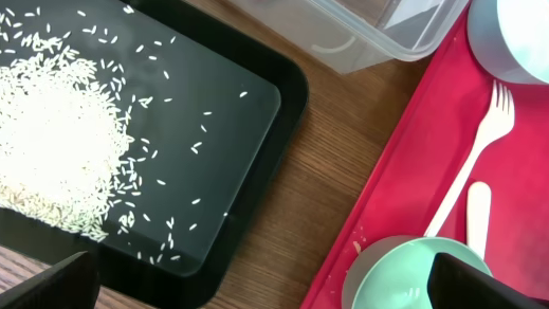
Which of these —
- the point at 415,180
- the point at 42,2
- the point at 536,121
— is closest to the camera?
the point at 42,2

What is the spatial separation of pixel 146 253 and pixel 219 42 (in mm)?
165

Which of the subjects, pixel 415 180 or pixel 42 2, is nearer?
pixel 42 2

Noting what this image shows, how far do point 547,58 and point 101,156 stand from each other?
393 mm

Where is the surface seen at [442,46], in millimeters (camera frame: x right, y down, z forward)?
(146, -94, 299)

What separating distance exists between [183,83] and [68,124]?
0.284 feet

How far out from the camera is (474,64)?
0.310 metres

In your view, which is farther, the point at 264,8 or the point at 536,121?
the point at 536,121

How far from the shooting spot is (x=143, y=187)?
0.828 ft

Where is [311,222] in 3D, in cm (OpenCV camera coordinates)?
(3.0, 5.6, 28.4)

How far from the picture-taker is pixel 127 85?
0.815 feet

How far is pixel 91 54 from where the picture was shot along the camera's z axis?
0.243 m

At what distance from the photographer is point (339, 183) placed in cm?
28.8

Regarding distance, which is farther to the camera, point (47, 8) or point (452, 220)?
point (452, 220)

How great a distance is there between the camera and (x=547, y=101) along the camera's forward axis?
32.5 centimetres

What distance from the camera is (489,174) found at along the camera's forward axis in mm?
314

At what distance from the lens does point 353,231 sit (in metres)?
0.289

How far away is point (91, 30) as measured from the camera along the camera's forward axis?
243 millimetres

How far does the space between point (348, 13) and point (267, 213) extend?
6.33 inches

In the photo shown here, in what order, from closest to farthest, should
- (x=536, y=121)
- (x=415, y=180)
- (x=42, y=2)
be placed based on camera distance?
1. (x=42, y=2)
2. (x=415, y=180)
3. (x=536, y=121)

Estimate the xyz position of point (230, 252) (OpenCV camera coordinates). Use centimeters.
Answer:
(-3.1, 6.8, 24.0)

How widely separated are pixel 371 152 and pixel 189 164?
151mm
